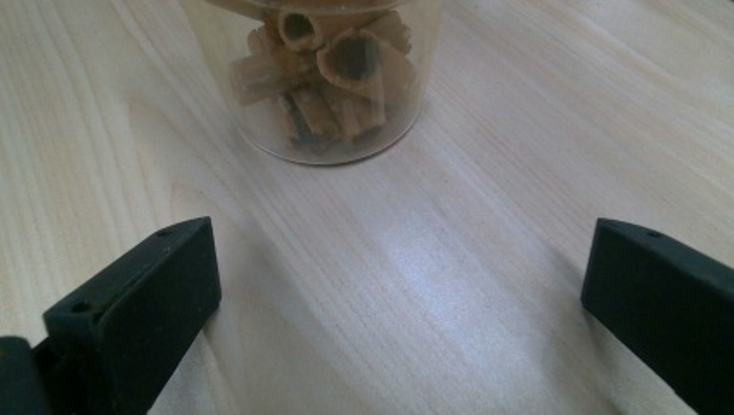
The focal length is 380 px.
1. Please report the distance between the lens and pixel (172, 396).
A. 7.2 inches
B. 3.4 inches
B. 3.4 inches
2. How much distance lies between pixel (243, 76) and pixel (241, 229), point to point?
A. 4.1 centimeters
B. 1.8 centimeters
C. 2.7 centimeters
A. 4.1 centimeters
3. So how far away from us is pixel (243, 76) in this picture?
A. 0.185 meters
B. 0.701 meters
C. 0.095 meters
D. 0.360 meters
C. 0.095 meters
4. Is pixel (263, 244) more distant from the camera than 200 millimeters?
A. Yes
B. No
B. No
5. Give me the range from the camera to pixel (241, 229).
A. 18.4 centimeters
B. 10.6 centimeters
B. 10.6 centimeters
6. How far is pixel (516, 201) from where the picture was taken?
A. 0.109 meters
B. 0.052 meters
A. 0.109 meters
